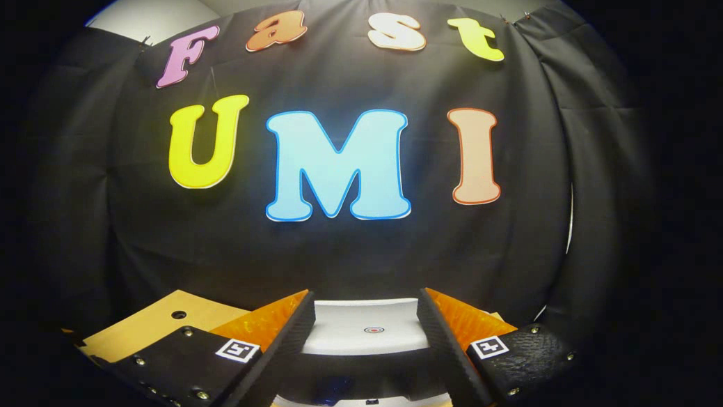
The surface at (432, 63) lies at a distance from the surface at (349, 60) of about 9.5 inches.
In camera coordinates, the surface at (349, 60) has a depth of 19.8 inches.
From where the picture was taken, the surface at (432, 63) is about 19.7 inches away.
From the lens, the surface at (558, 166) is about 19.9 inches away.
